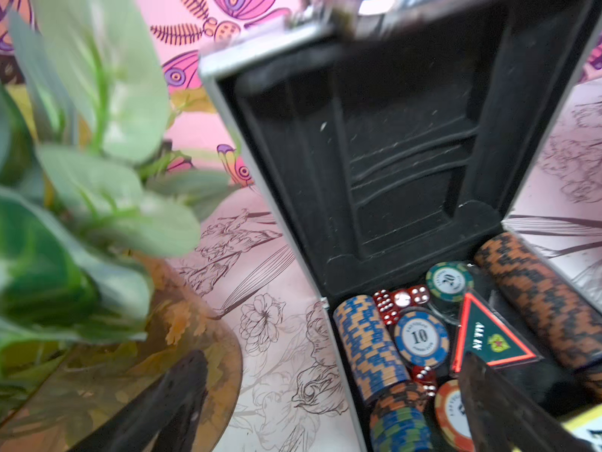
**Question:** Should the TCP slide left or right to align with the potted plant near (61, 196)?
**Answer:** Left for the potted plant near (61, 196).

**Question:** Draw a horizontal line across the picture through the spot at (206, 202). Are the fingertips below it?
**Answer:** Yes.

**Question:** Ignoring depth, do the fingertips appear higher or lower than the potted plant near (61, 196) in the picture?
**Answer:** The fingertips are lower in the picture.

